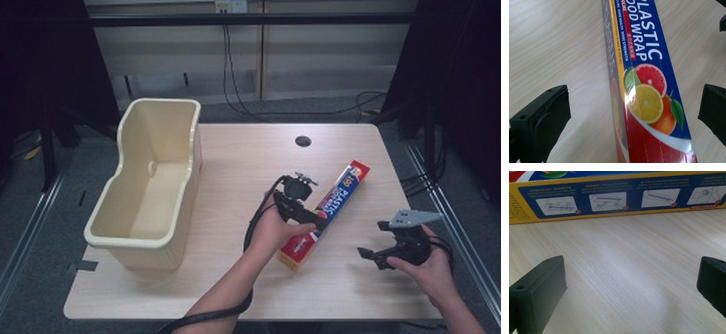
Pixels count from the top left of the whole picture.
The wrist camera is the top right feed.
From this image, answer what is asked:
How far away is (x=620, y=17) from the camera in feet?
0.453

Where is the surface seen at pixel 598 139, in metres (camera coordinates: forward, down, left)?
(0.151, 0.060, 0.020)

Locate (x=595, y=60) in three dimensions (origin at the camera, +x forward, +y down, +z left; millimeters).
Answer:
(183, -26, 27)

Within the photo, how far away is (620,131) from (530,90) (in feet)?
0.354

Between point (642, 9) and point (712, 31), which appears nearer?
point (642, 9)

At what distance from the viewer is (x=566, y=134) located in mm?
148

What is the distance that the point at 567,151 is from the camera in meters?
0.143

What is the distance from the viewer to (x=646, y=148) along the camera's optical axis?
3.87 inches

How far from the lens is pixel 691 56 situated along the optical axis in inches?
8.23

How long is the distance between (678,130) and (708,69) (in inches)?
5.54

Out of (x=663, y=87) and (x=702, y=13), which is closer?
(x=663, y=87)

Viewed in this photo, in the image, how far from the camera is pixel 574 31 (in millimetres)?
194

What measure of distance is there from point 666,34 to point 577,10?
134mm

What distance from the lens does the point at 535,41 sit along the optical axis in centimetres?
18.0

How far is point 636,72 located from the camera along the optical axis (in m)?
0.119

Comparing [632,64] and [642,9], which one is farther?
[642,9]

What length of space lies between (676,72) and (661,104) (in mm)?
99
